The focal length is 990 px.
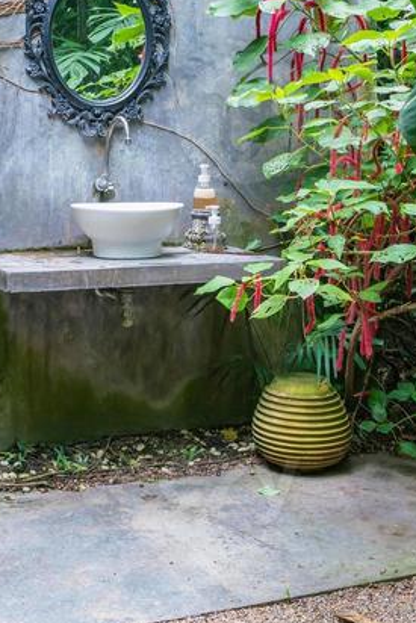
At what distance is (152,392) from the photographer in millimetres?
3734

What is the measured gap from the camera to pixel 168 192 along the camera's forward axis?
3608 millimetres

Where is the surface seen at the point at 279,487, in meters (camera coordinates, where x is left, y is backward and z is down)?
(-0.22, -3.31, 0.54)

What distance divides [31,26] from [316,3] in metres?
0.97

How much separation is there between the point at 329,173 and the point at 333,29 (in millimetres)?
487

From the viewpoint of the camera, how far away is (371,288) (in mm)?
3088

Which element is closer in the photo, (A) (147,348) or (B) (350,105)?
(B) (350,105)

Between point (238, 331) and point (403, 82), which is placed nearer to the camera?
point (403, 82)

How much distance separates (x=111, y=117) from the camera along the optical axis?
135 inches

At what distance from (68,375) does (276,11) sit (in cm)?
145

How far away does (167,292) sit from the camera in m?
3.70

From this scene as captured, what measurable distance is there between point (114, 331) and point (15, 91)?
0.94m

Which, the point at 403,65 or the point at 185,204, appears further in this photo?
the point at 185,204

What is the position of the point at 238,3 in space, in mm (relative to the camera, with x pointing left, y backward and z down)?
(-105, -3149, -996)

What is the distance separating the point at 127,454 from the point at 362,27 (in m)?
1.68

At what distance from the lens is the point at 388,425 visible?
3.65 m

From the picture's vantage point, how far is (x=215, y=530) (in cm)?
294

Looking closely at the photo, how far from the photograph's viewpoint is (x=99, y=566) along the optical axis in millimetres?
2664

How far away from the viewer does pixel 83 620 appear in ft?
7.81

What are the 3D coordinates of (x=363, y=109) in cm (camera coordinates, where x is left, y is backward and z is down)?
(-47, -298, -60)

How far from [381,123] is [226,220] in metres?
0.91
